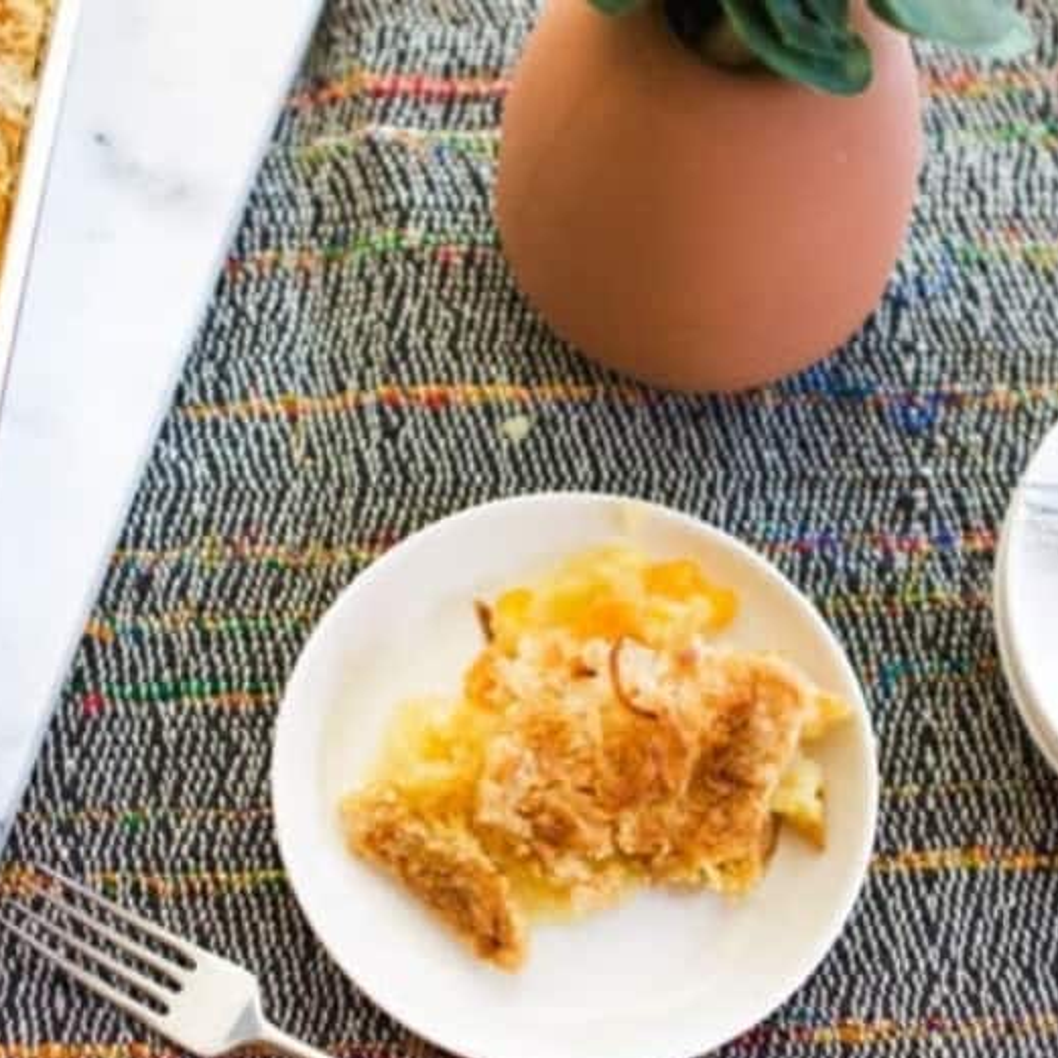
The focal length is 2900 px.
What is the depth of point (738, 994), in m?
0.74
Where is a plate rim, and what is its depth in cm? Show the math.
Position in the image: (817, 947)
Edge pixels: (287, 691), (866, 880)
Span in pixels = √((866 - 287)² + (880 - 691)²) = 609 px
Actual span ≈ 15.5 cm
Distance from the camera = focal length × actual span / span in pixels = 2900 × 15.5 / 609 = 73.8 cm
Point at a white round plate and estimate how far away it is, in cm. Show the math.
Position in the image: (598, 957)
Edge pixels: (346, 591), (752, 1022)
Span in pixels = √((752 - 346)² + (1022 - 591)²) = 592 px
Actual span ≈ 15.3 cm
Distance from the camera = focal length × actual span / span in pixels = 2900 × 15.3 / 592 = 74.9 cm
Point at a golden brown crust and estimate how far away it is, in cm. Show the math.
Position in the image: (596, 756)
Edge pixels: (356, 849), (799, 671)
Span in pixels = √((799 - 356)² + (849 - 671)²) = 477 px
Actual span ≈ 12.3 cm
Distance from the camera = focal length × actual span / span in pixels = 2900 × 12.3 / 477 = 74.8 cm
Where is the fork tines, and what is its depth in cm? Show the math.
Position in the image: (102, 945)
Edge pixels: (9, 900), (179, 989)
Span in pixels = √((179 - 9)² + (989 - 900)²) = 192 px
Actual span ≈ 5.0 cm
Distance from the camera = focal length × actual span / span in pixels = 2900 × 5.0 / 192 = 75.5 cm
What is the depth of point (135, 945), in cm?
75.0
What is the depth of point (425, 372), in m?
0.83
